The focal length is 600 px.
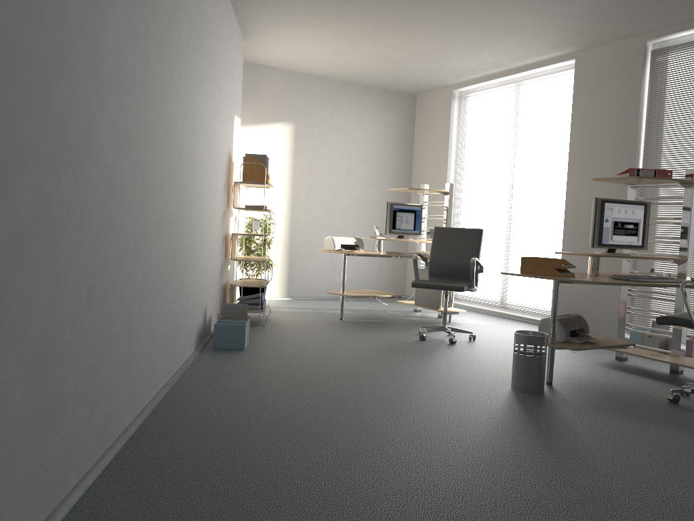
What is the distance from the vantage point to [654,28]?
560cm

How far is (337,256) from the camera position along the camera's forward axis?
330 inches

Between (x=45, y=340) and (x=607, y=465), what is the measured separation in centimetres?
233

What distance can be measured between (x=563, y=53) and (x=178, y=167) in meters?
4.77

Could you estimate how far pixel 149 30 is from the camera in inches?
111

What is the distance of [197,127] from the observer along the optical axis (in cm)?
413

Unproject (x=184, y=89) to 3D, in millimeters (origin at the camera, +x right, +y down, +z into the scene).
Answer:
(-988, -1041, 3657)

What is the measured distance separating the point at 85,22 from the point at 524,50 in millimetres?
5456

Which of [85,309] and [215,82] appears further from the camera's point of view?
[215,82]

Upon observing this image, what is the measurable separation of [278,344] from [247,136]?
351 cm

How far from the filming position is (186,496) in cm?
216

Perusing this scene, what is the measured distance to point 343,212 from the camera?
837cm

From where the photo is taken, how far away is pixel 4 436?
5.24ft

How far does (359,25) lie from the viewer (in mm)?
5944

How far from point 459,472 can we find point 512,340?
3392mm

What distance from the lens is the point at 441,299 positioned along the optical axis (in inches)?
262

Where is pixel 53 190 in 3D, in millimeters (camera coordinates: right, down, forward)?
(-896, -214, 1837)

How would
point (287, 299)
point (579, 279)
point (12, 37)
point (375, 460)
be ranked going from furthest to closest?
point (287, 299) → point (579, 279) → point (375, 460) → point (12, 37)

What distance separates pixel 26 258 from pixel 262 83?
636cm

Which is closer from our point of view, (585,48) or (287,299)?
(585,48)

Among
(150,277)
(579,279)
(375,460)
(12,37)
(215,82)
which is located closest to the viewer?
(12,37)

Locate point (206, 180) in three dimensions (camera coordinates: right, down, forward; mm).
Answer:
(-1076, -609, 4599)

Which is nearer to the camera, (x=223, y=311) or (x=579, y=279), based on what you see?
(x=579, y=279)
